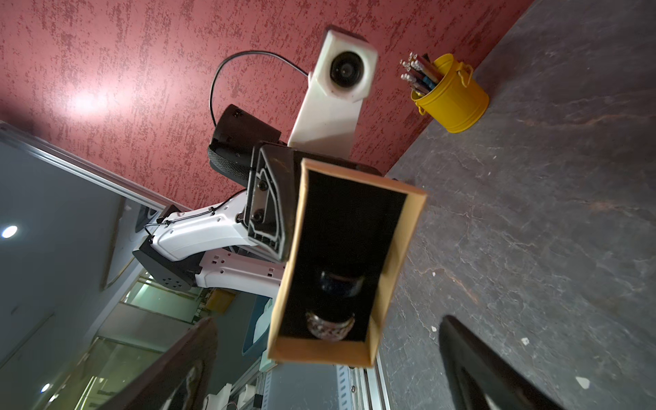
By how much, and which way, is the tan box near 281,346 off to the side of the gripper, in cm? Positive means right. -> -1.8
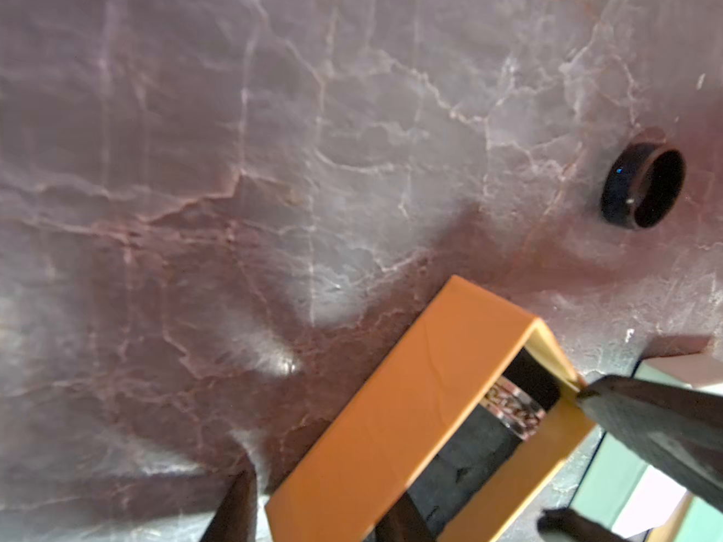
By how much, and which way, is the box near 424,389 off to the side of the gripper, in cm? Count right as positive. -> 2.4
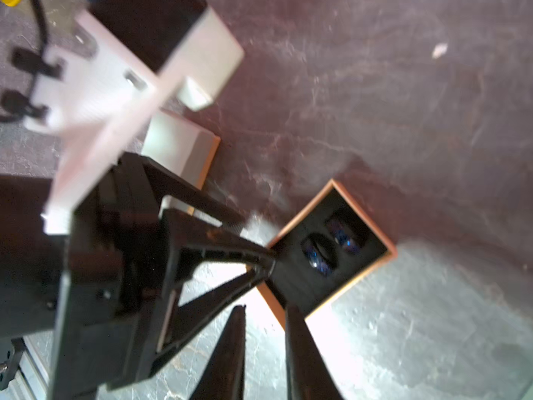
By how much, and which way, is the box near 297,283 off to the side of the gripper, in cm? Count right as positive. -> 2.2
